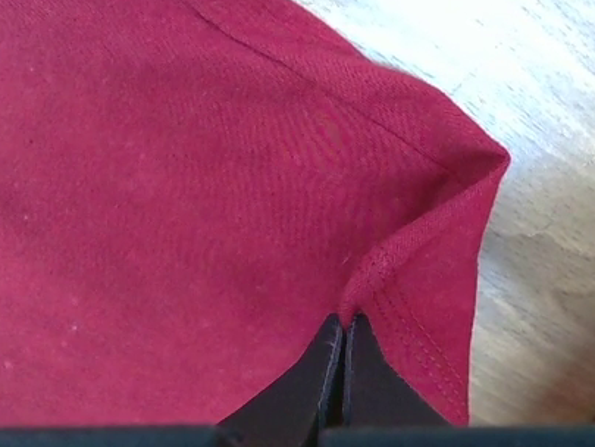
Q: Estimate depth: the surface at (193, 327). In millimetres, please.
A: Estimated at 173 mm.
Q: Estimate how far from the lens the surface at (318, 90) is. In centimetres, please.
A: Roughly 15.2 cm.
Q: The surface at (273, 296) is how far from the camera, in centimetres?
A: Approximately 17.1 cm.
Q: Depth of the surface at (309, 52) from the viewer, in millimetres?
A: Depth: 148 mm.
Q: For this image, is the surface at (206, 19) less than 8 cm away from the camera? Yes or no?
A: No
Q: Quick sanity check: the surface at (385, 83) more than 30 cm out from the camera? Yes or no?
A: No
